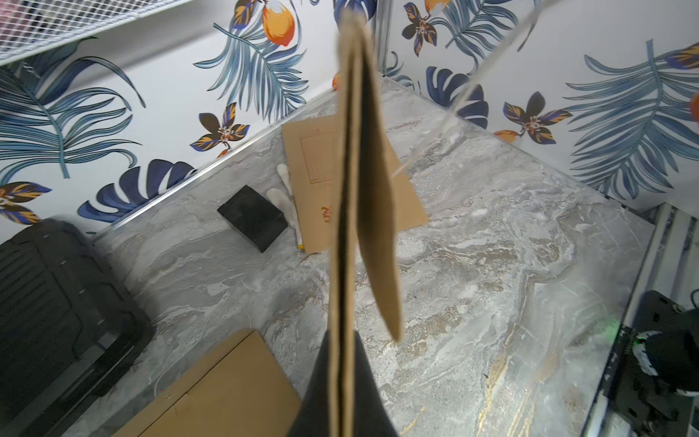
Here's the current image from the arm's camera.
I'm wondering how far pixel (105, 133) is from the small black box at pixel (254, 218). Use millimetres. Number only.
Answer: 271
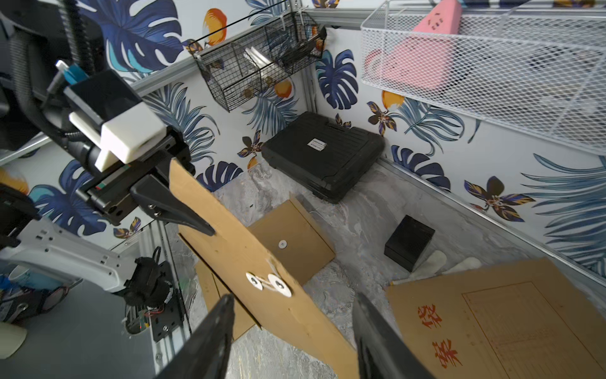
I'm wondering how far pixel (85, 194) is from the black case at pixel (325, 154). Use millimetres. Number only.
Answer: 604
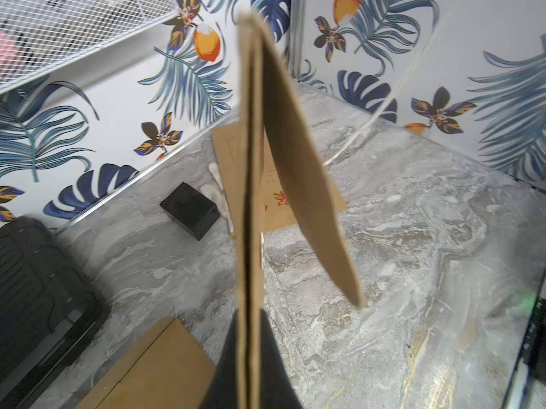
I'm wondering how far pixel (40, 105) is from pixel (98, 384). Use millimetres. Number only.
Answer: 431
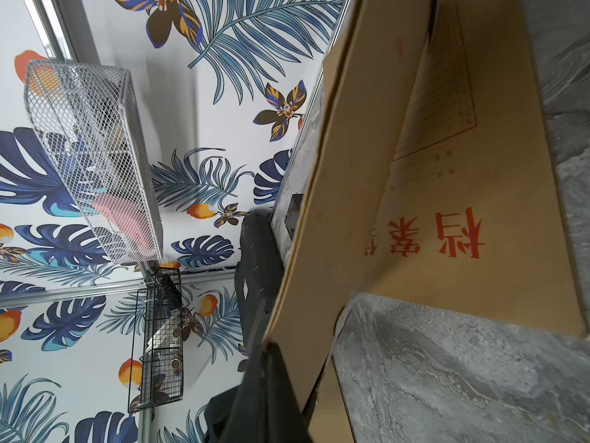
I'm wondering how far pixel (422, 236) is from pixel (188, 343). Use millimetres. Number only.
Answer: 872
